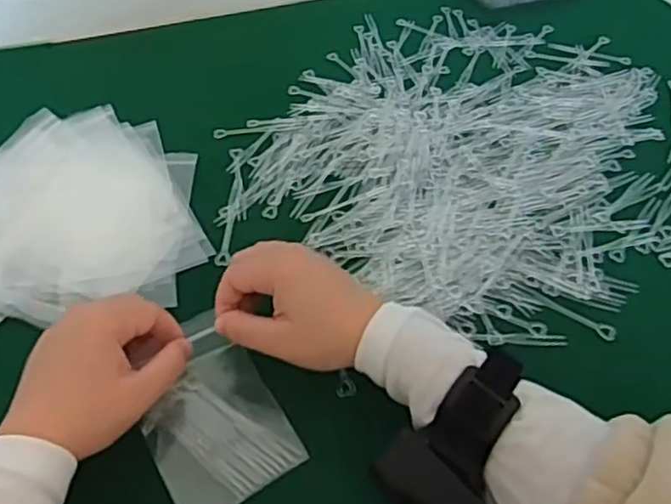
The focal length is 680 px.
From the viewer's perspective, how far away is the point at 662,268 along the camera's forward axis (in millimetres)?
550

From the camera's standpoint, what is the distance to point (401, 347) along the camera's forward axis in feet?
1.384

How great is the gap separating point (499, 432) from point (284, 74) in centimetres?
41.7

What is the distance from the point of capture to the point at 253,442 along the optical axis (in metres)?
0.445

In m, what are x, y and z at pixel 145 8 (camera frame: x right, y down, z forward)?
(-0.214, -0.275, 0.732)

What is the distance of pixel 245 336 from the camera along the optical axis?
0.447m

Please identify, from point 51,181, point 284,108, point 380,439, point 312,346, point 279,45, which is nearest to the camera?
point 312,346

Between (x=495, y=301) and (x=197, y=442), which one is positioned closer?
(x=197, y=442)

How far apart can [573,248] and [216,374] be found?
0.289m

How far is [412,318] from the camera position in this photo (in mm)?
438

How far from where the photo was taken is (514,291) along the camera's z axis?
522 millimetres

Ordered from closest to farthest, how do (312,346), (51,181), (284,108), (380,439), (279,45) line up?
1. (312,346)
2. (380,439)
3. (51,181)
4. (284,108)
5. (279,45)

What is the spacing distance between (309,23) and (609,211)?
378 mm

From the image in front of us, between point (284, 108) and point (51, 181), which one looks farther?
point (284, 108)

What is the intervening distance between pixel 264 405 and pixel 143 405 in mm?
80

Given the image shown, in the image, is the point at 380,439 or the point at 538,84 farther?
the point at 538,84

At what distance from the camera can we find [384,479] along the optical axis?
499 mm

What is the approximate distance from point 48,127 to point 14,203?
0.080 meters

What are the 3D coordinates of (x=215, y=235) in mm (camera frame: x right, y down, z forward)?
(-95, -16, 546)

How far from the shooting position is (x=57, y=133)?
577 millimetres

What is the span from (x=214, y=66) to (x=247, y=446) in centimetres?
39.8

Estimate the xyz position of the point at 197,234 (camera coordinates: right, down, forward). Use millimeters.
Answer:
(-109, -17, 544)

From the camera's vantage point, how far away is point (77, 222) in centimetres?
53.6
